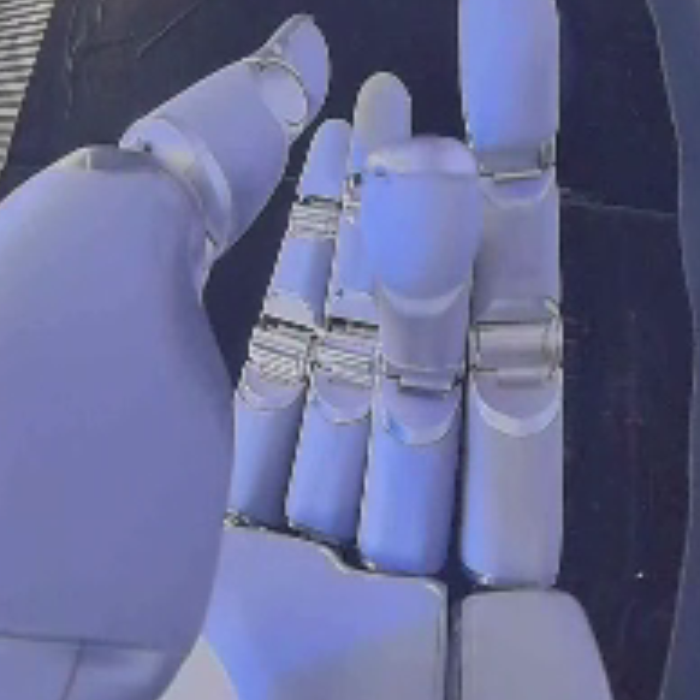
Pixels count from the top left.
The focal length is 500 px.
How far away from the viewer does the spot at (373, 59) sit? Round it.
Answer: 77 centimetres.
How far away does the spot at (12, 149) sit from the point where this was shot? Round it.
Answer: 86 centimetres.
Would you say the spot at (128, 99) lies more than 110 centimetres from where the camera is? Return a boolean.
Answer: False
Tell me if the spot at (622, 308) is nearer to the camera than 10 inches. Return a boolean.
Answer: False
